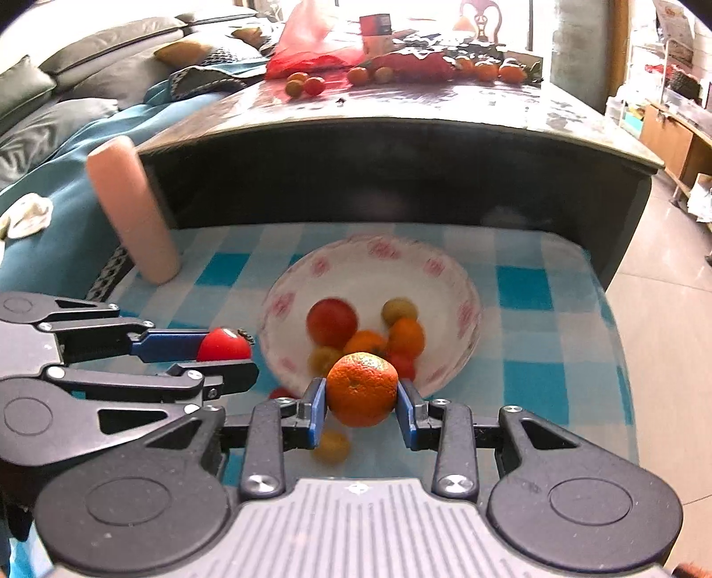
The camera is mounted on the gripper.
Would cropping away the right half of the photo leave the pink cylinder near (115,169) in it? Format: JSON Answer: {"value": "yes"}
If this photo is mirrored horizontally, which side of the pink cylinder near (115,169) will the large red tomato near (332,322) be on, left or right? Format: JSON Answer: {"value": "left"}
